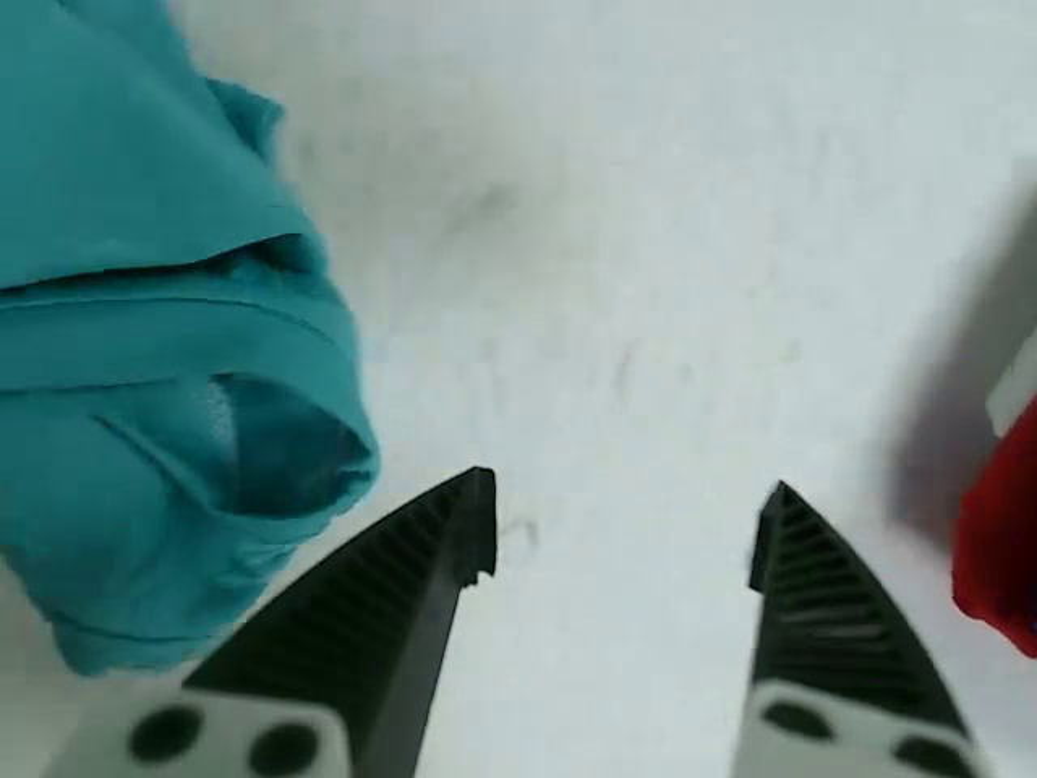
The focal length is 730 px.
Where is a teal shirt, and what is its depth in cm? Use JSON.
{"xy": [148, 324], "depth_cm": 15.3}
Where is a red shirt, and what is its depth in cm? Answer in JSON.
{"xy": [997, 553], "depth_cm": 18.0}
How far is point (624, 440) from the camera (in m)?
0.204
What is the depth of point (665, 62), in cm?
19.7
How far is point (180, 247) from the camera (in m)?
0.157
